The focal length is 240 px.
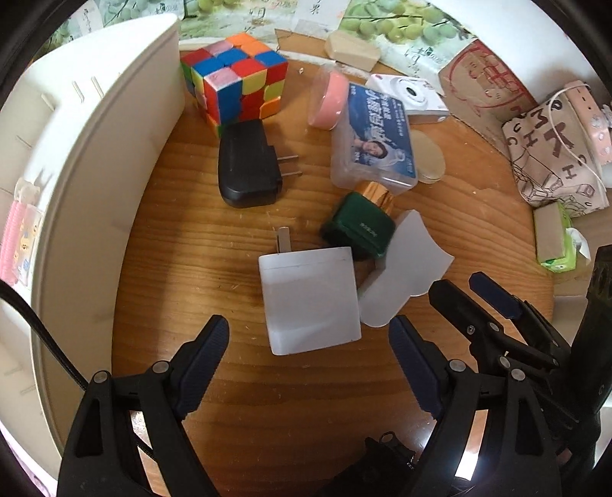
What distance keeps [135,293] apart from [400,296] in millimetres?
184

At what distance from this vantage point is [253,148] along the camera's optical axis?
13.4cm

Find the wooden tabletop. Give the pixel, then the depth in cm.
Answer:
(237, 386), 13.9 cm

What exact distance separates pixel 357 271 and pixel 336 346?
5.6 cm

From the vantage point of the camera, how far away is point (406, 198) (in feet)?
0.607

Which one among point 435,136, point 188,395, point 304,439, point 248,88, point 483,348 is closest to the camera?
point 188,395

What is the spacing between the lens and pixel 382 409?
0.529ft

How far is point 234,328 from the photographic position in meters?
0.143

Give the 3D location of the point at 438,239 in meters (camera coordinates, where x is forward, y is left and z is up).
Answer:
(0.189, -0.119, 0.015)

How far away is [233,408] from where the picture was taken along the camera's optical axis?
13.6 cm

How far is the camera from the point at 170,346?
0.131m

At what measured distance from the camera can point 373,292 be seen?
149 millimetres

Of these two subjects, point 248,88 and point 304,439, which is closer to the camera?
point 248,88

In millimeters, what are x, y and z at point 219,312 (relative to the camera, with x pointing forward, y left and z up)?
(142, 57, -37)

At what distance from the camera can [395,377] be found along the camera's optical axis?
0.166 metres

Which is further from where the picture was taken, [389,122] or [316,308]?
[389,122]

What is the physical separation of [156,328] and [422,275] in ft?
0.627

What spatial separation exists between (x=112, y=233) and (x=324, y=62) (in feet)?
0.812
